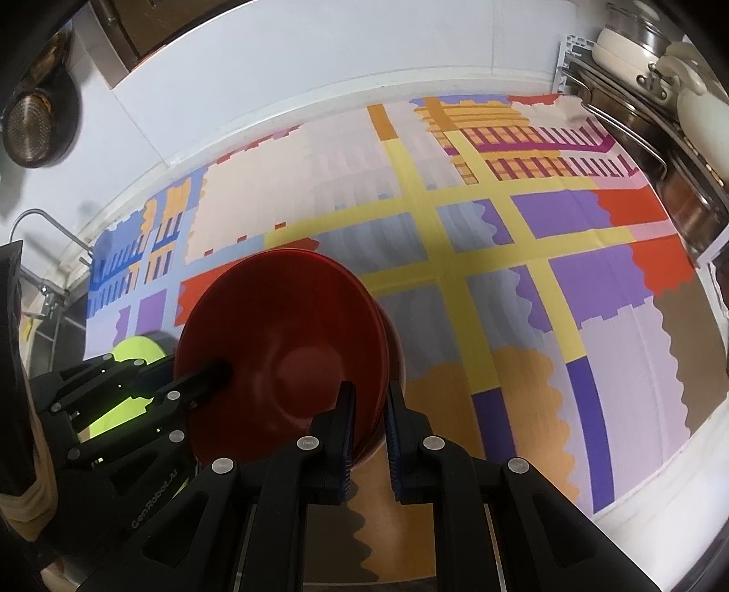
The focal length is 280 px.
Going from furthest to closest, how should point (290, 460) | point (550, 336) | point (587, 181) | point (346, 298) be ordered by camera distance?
point (587, 181)
point (550, 336)
point (346, 298)
point (290, 460)

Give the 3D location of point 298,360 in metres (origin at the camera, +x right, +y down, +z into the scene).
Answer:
(-0.039, 0.026, 0.152)

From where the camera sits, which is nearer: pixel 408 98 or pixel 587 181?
pixel 587 181

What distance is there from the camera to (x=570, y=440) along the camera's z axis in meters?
0.153

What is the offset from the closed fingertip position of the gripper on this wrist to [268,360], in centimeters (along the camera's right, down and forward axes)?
(-5.8, -1.0, 2.2)

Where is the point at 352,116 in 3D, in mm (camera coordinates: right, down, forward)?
(-23, -280, 327)

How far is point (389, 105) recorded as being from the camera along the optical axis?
325 millimetres

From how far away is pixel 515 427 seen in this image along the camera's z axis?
0.166 meters

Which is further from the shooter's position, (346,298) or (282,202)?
(282,202)

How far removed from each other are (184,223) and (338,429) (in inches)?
14.76

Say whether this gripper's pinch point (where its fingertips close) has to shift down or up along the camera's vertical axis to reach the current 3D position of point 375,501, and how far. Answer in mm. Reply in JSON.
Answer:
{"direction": "down", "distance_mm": 94}

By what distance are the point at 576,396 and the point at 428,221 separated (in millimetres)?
198

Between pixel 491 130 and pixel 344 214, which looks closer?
pixel 344 214

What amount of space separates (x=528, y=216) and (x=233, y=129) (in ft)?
1.368

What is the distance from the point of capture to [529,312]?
7.74 inches

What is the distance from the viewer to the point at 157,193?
35.6 cm

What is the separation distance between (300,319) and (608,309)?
25.2 centimetres

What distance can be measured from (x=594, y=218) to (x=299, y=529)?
1.132 ft

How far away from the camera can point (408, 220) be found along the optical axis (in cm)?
24.8

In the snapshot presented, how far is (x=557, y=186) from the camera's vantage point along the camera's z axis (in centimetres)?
24.0

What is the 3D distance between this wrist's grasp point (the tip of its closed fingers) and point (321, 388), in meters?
0.033

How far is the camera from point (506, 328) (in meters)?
0.195

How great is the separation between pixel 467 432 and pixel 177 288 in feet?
1.065

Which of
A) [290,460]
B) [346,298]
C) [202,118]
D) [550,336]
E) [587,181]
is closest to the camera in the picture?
[290,460]

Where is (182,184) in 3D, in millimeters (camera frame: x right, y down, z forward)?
(-305, -211, 348)

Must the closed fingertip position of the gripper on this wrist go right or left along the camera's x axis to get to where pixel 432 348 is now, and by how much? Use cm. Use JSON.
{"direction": "right", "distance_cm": 4.5}

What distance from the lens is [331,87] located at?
304 millimetres
